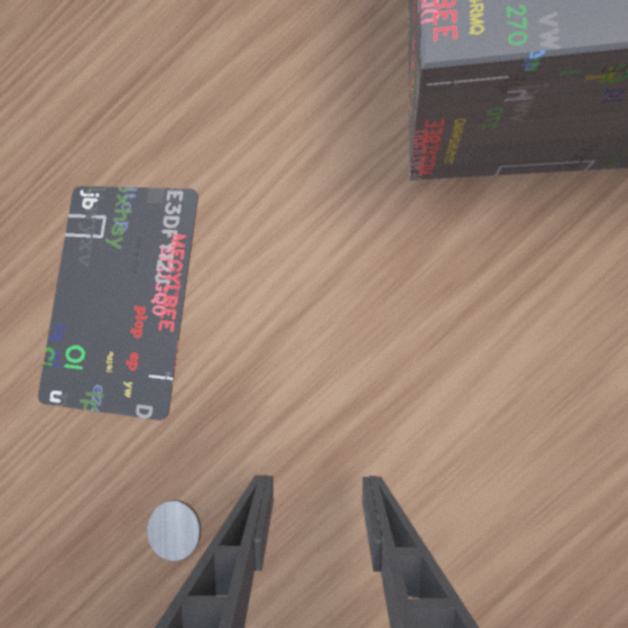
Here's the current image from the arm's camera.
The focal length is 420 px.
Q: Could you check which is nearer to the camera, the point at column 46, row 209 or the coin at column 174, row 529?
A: the coin at column 174, row 529
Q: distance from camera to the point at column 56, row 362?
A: about 15.8cm
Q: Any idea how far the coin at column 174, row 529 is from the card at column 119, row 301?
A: about 8.4cm
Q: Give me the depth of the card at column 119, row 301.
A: about 15.6cm
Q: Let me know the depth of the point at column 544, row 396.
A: about 12.7cm
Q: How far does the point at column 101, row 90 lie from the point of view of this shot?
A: about 17.1cm
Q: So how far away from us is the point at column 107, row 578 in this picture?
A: about 14.5cm
